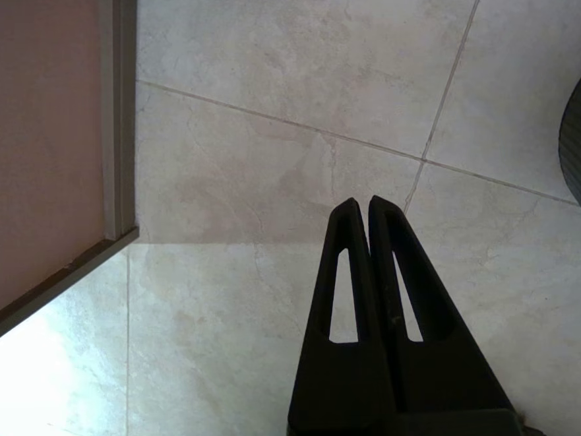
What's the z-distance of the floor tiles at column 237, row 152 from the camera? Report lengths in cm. 46.2 centimetres
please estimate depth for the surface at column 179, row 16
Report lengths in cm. 42.4 centimetres
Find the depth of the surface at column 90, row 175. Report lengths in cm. 44.9 centimetres
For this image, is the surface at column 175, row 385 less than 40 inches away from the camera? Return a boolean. true
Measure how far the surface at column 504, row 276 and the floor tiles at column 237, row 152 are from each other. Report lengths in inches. 12.3 inches
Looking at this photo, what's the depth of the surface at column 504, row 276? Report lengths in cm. 42.7 centimetres
